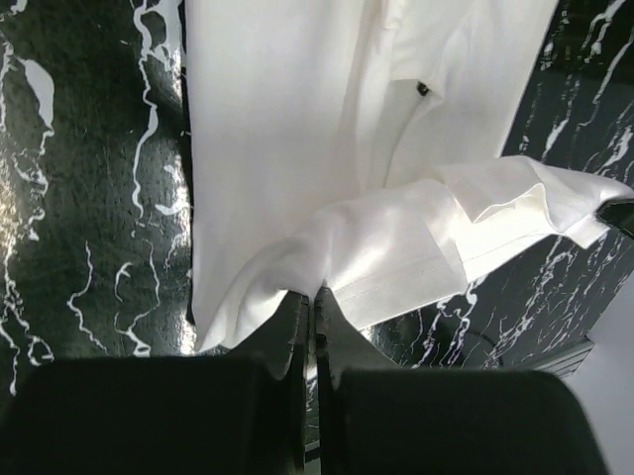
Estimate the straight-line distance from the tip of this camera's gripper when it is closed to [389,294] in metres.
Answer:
0.036

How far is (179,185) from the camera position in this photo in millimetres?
209

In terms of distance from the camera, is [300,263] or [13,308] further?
[13,308]

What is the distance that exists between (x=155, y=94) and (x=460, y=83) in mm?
192

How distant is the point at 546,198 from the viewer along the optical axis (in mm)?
201

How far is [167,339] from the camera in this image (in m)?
0.262

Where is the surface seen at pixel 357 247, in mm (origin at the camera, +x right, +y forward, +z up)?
(15, 148, -3)

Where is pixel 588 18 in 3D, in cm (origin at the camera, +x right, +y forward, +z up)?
(19.8, 28.0, 16.3)

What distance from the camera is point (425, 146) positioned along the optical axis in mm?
272

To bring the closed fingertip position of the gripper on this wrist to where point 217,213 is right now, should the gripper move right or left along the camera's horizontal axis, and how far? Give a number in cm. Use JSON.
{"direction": "left", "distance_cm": 5.8}

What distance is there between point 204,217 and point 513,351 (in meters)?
0.530

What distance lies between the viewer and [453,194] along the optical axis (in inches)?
7.38

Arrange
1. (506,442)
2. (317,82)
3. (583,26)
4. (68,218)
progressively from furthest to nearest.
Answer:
(583,26) > (317,82) > (68,218) > (506,442)

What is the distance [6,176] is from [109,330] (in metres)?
0.107

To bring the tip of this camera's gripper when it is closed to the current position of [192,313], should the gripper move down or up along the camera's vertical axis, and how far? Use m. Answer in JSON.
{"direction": "down", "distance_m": 0.029}

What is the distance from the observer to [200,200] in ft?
0.719

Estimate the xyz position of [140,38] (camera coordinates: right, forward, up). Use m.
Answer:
(-0.078, 0.166, 0.089)

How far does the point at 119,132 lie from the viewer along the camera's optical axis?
0.182m

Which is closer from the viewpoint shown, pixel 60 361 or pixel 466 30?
pixel 60 361

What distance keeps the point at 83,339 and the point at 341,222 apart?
0.601 feet

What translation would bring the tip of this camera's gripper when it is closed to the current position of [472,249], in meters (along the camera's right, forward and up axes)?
(0.082, 0.051, 0.015)

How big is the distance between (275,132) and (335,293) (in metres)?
0.110

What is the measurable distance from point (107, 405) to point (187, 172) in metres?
0.191

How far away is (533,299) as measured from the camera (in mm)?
503

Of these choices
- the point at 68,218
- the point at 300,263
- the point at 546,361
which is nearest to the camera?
the point at 300,263

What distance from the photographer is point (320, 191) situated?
0.810ft
